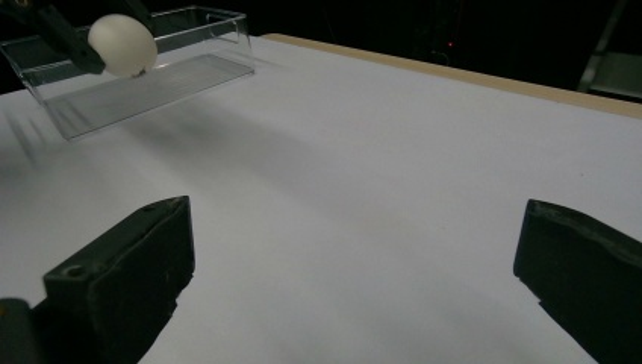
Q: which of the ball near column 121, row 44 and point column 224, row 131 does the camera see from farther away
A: point column 224, row 131
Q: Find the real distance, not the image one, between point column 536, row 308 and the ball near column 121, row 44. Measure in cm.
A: About 28.4 cm apart.
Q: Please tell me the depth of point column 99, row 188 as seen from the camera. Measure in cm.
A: Its depth is about 28.2 cm.
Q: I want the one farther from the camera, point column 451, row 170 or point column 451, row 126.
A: The more distant is point column 451, row 126.
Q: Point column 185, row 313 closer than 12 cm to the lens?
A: no
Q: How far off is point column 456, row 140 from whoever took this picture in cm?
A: Around 28.9 cm.
